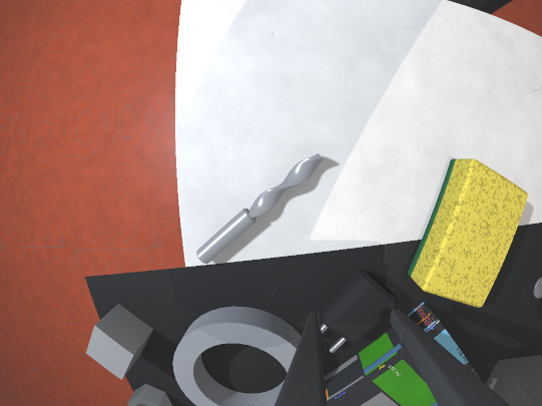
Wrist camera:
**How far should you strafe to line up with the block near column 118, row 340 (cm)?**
Best guess: 16.4cm left.

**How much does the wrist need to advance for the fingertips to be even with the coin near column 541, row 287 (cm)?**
6.6cm more.

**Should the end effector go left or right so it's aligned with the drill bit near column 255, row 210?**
Pretty sure it's left.

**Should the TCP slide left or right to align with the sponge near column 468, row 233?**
I'd say right.

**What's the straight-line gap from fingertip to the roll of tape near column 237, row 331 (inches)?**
I estimate 3.4in.

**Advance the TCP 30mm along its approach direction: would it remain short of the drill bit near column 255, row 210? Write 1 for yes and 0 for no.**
1

